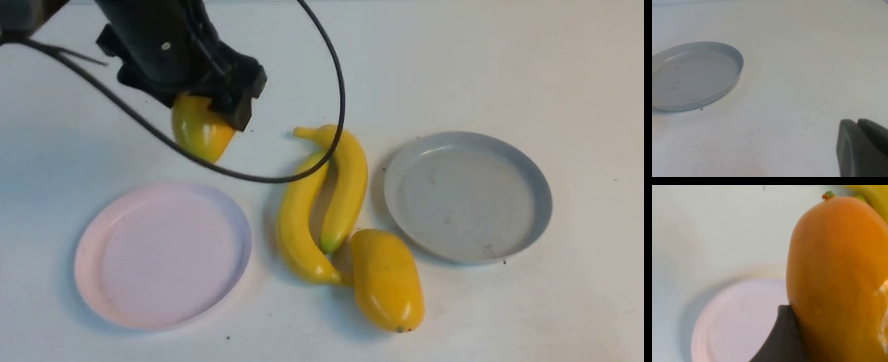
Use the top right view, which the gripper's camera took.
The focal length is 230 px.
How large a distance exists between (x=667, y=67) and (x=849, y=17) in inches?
17.58

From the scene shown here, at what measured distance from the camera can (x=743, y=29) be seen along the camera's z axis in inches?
21.61

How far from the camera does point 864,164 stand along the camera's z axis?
75mm

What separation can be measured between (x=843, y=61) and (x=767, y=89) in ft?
0.531

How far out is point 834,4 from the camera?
2.178 feet

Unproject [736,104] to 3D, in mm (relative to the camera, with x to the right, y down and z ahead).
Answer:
(-50, 24, 349)

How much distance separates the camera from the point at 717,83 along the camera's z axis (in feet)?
1.284

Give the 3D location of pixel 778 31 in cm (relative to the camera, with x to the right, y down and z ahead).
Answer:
(1.9, -13.1, 53.6)

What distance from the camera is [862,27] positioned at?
21.38 inches

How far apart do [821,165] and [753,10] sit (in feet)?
1.619

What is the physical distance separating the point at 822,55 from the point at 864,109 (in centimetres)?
15.4

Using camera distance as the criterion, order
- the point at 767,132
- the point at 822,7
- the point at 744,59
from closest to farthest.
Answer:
the point at 767,132 < the point at 744,59 < the point at 822,7

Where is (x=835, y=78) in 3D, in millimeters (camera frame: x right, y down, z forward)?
(111, -17, 394)

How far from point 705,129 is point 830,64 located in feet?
0.824

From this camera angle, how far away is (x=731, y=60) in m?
0.446

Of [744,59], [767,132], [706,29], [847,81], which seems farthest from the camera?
[706,29]

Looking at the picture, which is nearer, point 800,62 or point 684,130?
point 684,130

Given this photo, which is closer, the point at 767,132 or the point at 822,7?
the point at 767,132

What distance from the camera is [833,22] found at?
570 mm

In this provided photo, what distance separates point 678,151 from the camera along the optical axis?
0.284m

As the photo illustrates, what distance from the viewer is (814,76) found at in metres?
0.399

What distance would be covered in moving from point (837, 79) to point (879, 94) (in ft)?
0.225
